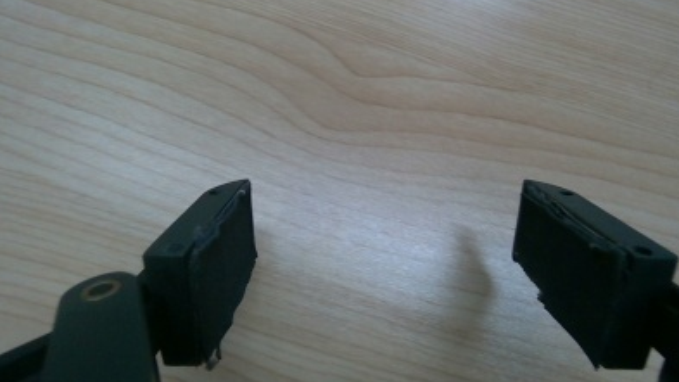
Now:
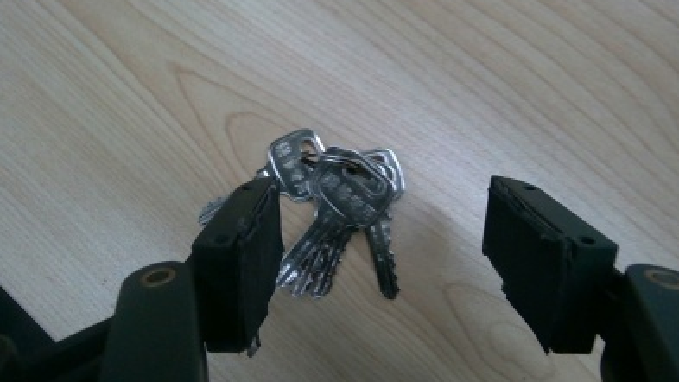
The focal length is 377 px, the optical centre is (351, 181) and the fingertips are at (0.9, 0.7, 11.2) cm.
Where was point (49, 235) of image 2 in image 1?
out of view
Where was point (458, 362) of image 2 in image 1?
out of view
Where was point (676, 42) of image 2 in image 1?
[276, 34]
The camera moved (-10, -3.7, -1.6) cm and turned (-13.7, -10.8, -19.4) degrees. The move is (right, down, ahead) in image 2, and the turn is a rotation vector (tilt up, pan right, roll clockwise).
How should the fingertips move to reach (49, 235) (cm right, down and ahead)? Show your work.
Match in image 1: out of view, so can't triangulate
Estimated depth ≈ 13.7 cm
Right of the camera = (x - centre x) × depth / focal length = (49 - 351) × 13.7 / 377 = -11.0 cm
Down from the camera = (y - centre y) × depth / focal length = (235 - 181) × 13.7 / 377 = 2.0 cm
From the fingertips = (right, down, depth) - fingertips = (-11.0, 2.0, 13.7) - (0.9, 0.7, 11.2) = (-11.9, 1.3, 2.5) cm
Is that point where the fingertips would close? no
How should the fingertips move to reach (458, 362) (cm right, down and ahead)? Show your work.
Match in image 1: out of view, so can't triangulate
Estimated depth ≈ 12.8 cm
Right of the camera = (x - centre x) × depth / focal length = (458 - 351) × 12.8 / 377 = 3.6 cm
Down from the camera = (y - centre y) × depth / focal length = (362 - 181) × 12.8 / 377 = 6.1 cm
From the fingertips = (right, down, depth) - fingertips = (3.6, 6.1, 12.8) - (0.9, 0.7, 11.2) = (2.7, 5.4, 1.6) cm
Is that point where the fingertips would close? no
